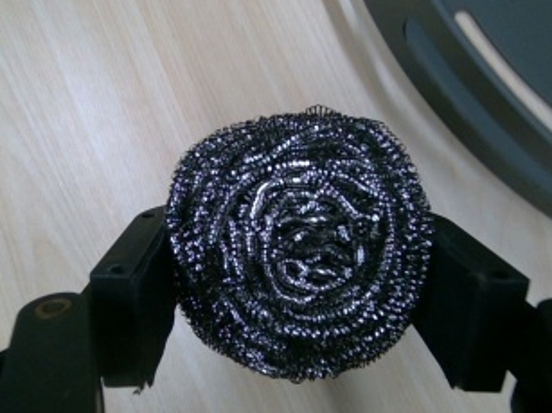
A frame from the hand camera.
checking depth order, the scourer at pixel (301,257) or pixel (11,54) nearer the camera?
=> scourer at pixel (301,257)
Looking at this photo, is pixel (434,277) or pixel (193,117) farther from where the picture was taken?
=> pixel (193,117)
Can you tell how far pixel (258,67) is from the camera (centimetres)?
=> 16.0
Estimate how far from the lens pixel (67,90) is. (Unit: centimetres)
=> 15.9
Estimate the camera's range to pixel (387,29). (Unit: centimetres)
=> 15.6
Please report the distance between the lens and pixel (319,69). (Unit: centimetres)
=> 16.1
